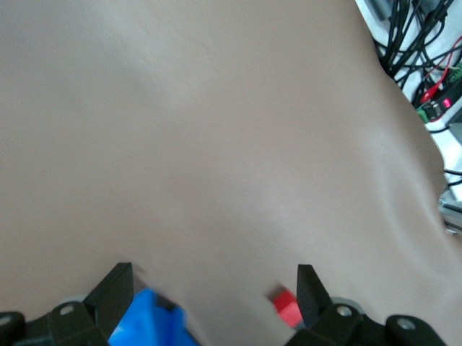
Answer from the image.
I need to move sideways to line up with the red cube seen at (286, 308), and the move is 88 mm to the right.
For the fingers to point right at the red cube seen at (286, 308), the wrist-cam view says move down.
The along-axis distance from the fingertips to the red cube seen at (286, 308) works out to 228 mm.
